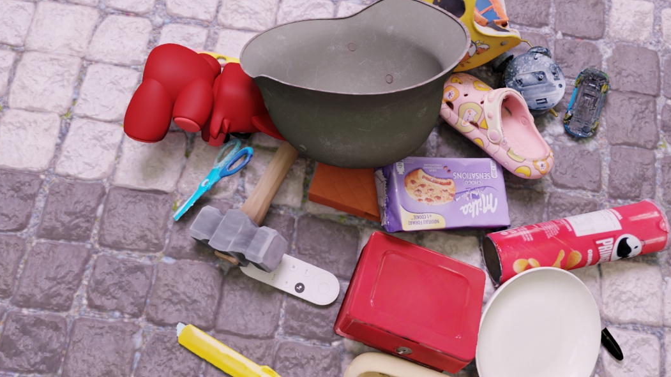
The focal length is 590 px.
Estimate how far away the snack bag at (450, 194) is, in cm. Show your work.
Edge pixels: (377, 196), (505, 190)
True size parallel to the image plane ≈ 16.4 cm
Apparent size = √((505 - 377)² + (196 - 190)²) = 128 px
Depth = focal length × true size / apparent size = 590 × 16.4 / 128 = 75.6 cm
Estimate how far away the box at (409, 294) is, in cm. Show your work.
Edge pixels: (350, 280), (478, 328)
True size parallel to the image plane ≈ 16.6 cm
Apparent size = √((478 - 350)² + (328 - 280)²) = 137 px
Depth = focal length × true size / apparent size = 590 × 16.6 / 137 = 71.5 cm
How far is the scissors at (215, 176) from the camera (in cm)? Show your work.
Edge pixels: (173, 215), (253, 150)
True size parallel to the image plane ≈ 13.3 cm
Apparent size = √((253 - 173)² + (215 - 150)²) = 103 px
Depth = focal length × true size / apparent size = 590 × 13.3 / 103 = 76.2 cm
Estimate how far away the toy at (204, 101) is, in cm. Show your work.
Edge pixels: (124, 129), (284, 138)
True size parallel to the image plane ≈ 20.8 cm
Apparent size = √((284 - 124)² + (138 - 129)²) = 160 px
Depth = focal length × true size / apparent size = 590 × 20.8 / 160 = 76.7 cm
